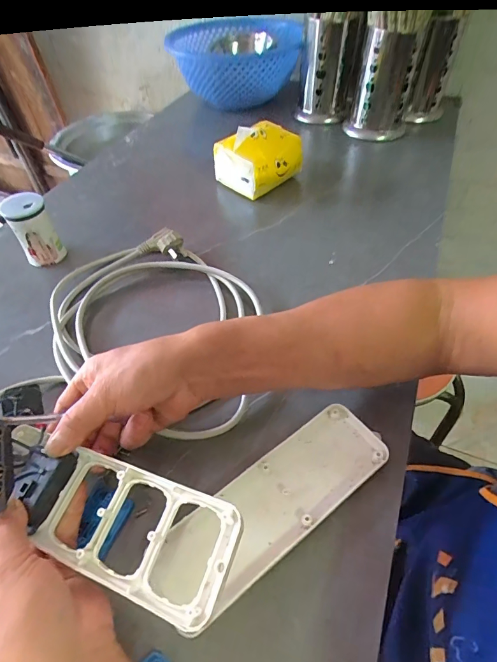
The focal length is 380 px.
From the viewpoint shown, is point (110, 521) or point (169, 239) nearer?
point (110, 521)

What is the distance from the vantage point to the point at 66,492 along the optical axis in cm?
27.7

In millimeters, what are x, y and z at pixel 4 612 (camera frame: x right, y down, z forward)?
(-125, 143, 195)

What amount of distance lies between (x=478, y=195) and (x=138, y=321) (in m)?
1.096

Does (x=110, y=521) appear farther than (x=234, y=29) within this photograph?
No

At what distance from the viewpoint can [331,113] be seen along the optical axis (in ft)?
2.499

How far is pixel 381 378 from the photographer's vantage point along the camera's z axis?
0.317 meters

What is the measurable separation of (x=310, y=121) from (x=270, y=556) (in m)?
0.767

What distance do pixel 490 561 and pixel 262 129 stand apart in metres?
0.570

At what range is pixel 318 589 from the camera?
10.64 inches

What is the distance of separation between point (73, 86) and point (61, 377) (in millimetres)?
1027

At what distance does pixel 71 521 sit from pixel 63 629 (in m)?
0.085

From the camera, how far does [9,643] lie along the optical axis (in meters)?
0.186

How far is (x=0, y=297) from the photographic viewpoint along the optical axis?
456mm

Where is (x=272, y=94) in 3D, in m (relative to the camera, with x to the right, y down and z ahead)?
(0.048, -0.475, 0.767)

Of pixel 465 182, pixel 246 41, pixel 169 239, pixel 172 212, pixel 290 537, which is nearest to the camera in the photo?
pixel 290 537

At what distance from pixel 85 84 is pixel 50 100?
0.111 m

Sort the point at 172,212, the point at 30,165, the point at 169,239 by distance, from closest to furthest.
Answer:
the point at 169,239 → the point at 172,212 → the point at 30,165

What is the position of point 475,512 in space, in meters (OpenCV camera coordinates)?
(0.211, 0.169, 0.355)

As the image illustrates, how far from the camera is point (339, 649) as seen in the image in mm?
249

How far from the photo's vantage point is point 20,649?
0.185 meters

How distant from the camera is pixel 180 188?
667mm

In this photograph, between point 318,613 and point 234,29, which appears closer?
point 318,613
